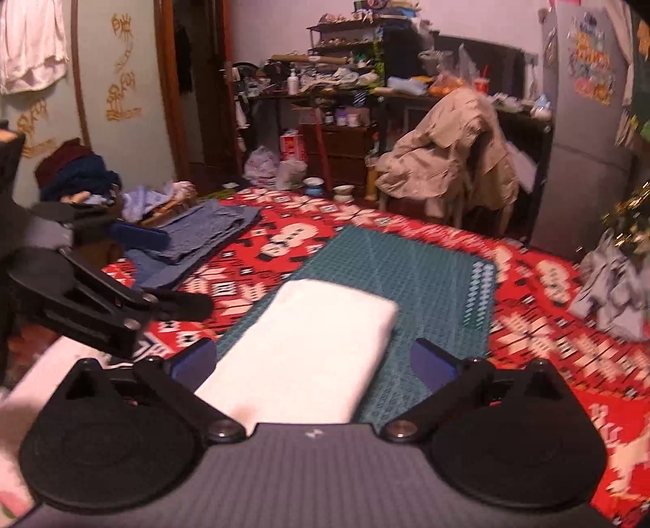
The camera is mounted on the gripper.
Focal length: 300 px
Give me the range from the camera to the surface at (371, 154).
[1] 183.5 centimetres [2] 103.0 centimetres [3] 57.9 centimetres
1
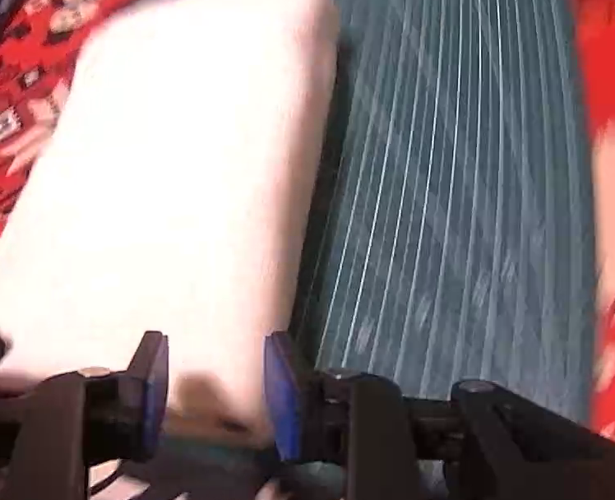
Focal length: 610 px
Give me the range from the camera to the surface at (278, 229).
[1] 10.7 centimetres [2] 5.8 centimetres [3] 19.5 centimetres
3
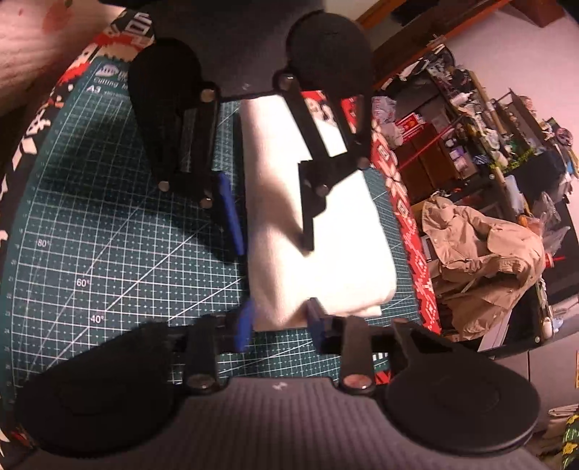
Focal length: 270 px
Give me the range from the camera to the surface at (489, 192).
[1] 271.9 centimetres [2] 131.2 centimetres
2
